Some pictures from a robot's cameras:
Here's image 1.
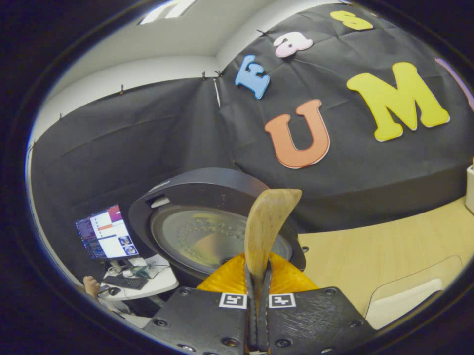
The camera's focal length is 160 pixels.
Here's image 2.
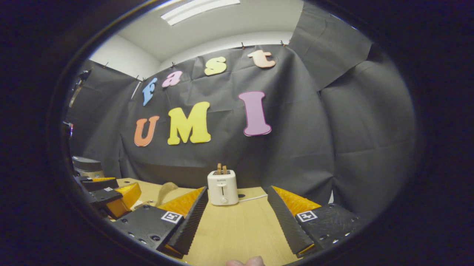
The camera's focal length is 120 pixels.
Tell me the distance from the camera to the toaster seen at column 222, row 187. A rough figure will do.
462 mm
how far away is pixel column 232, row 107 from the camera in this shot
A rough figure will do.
707 mm
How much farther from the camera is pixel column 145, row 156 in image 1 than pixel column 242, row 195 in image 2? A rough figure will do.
325 mm
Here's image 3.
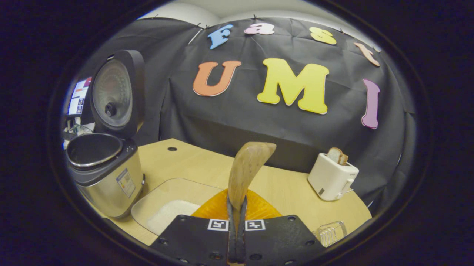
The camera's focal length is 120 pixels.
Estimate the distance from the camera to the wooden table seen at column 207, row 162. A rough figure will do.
526 mm
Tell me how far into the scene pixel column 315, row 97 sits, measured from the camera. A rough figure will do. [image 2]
557 mm
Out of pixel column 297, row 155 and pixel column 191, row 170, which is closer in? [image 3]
pixel column 191, row 170
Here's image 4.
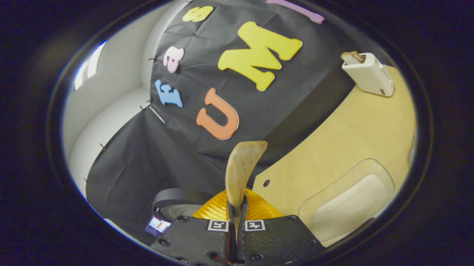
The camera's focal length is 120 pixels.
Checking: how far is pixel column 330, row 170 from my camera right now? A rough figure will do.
319 mm
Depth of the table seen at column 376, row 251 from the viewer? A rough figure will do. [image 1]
296 mm
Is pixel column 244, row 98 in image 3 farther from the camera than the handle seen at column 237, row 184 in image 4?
yep
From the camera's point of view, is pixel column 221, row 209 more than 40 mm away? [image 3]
yep
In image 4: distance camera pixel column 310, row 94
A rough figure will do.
444 mm
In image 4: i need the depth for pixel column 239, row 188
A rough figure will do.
102 mm
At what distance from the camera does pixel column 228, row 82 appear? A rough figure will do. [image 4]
538 mm
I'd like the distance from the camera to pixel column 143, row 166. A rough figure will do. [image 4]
756 mm
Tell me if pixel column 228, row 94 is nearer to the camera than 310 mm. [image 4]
nope
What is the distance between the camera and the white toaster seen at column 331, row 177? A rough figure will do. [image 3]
318 mm
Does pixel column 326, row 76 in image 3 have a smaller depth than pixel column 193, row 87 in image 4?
yep
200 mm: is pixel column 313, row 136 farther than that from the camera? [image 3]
yep
